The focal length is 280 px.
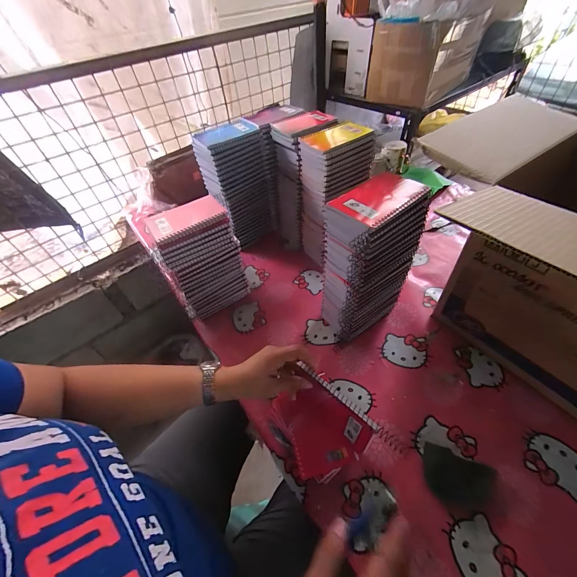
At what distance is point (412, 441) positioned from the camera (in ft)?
1.431

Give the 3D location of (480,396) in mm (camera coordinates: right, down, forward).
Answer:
(325, 183, 471)

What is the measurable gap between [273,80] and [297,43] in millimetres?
172

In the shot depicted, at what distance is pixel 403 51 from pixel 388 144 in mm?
252

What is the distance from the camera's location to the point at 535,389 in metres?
0.463

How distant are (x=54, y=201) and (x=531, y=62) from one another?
1952 millimetres

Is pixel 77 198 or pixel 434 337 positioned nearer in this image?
pixel 434 337

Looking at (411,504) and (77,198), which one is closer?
(411,504)

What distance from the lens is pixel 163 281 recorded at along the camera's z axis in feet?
4.129

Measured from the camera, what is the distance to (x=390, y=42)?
849 millimetres

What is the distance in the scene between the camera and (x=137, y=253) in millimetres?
1102

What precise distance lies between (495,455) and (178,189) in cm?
100.5

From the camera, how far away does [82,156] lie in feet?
2.787

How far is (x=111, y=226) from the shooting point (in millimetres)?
1001

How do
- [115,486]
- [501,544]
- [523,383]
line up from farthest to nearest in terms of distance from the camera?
[523,383] → [501,544] → [115,486]

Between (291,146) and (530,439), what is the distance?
666 mm

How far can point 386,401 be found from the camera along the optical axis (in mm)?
480

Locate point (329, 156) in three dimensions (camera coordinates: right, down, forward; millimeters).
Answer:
(77, -246, 517)

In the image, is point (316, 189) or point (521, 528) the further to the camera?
point (316, 189)

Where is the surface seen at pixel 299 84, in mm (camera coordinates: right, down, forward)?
(46, -865, 1175)

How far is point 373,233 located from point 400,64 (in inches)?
33.56

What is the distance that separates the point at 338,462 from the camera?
388 mm

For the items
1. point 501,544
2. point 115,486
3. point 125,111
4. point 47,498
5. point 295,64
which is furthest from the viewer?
point 295,64
